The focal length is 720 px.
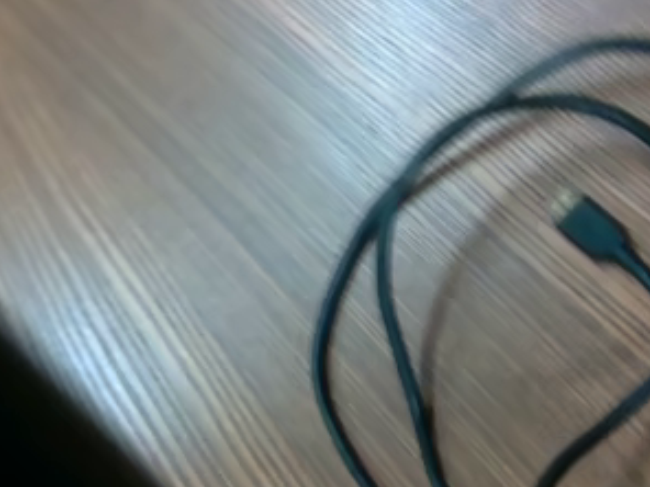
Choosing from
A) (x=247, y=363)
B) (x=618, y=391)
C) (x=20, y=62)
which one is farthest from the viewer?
(x=20, y=62)

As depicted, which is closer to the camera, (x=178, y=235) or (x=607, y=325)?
(x=607, y=325)

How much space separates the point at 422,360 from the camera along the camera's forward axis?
286mm

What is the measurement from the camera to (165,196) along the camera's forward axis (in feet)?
1.16

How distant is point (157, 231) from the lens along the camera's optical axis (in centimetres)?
35.2

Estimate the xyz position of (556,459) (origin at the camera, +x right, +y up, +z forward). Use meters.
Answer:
(0.081, -0.077, 0.259)

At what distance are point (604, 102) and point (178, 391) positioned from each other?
0.22 m

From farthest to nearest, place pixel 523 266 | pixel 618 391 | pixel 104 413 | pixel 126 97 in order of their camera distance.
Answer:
pixel 126 97 → pixel 104 413 → pixel 523 266 → pixel 618 391

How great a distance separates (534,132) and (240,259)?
0.14m

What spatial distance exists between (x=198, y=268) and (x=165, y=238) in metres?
0.03

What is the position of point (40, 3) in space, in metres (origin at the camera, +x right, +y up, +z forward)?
(-0.175, 0.147, 0.424)

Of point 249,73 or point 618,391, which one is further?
point 249,73

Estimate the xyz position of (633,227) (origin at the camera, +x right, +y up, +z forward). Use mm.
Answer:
(109, 6, 267)

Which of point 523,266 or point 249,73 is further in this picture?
point 249,73

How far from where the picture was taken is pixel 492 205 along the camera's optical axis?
0.29 metres

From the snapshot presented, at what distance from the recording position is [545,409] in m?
0.27

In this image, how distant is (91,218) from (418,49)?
7.39 inches

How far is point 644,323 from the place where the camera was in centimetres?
25.9

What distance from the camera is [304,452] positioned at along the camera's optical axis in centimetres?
29.7

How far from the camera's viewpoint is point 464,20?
31.0cm

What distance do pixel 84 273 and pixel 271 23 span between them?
6.28 inches

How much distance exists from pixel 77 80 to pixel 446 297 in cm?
24.6

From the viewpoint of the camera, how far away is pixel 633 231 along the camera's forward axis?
267 mm
